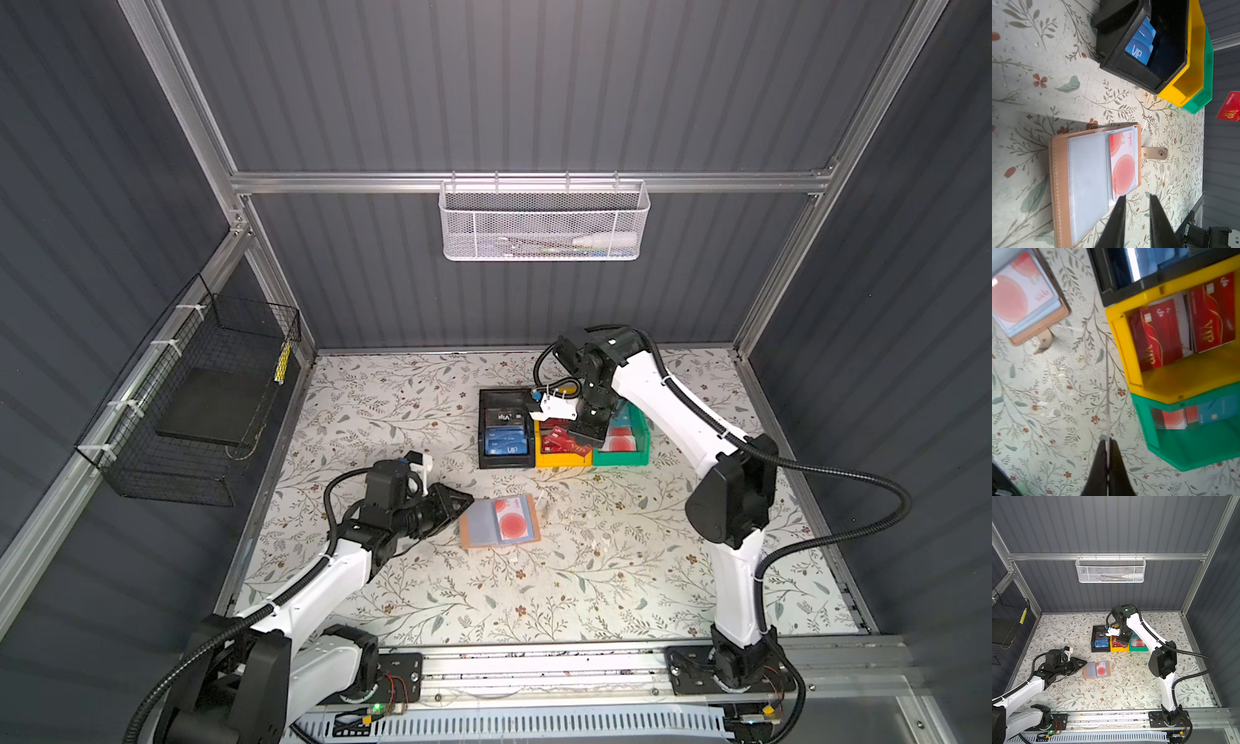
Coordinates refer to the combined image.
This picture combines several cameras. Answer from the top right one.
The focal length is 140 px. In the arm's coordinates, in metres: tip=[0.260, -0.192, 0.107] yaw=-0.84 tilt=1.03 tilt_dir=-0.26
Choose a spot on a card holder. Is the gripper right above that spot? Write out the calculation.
Card holder: pixel (1060, 171)
Where the gripper would land: (1082, 181)
Error right in the image: about -0.022 m
Error up in the image: about 0.014 m
Image right, in the arm's axes = (cos(yaw), sin(yaw)) = (cos(-0.84), sin(-0.84)) = (0.667, -0.745)
Image up, in the arm's axes = (-sin(yaw), cos(yaw)) = (0.745, 0.667)
Move = error right * image right + error up * image up = -0.022 * (0.667, -0.745) + 0.014 * (0.745, 0.667) = (-0.004, 0.026) m
New position = tip + move = (0.260, -0.192) + (-0.004, 0.026) = (0.256, -0.166) m
Length of the move = sqrt((-0.004)^2 + 0.026^2) = 0.026 m
Lined up (within 0.02 m)? 0.026 >= 0.02, so no
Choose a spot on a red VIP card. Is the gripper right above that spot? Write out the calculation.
Red VIP card: pixel (1235, 107)
Where the gripper would land: (1082, 181)
Error right in the image: about 0.192 m
Error up in the image: about 0.078 m
Image right, in the arm's axes = (cos(yaw), sin(yaw)) = (cos(-0.84), sin(-0.84)) = (0.667, -0.745)
Image up, in the arm's axes = (-sin(yaw), cos(yaw)) = (0.745, 0.667)
Move = error right * image right + error up * image up = 0.192 * (0.667, -0.745) + 0.078 * (0.745, 0.667) = (0.186, -0.091) m
New position = tip + move = (0.260, -0.192) + (0.186, -0.091) = (0.446, -0.283) m
Length of the move = sqrt(0.186^2 + (-0.091)^2) = 0.207 m
Lined up (within 0.02 m)? 0.207 >= 0.02, so no
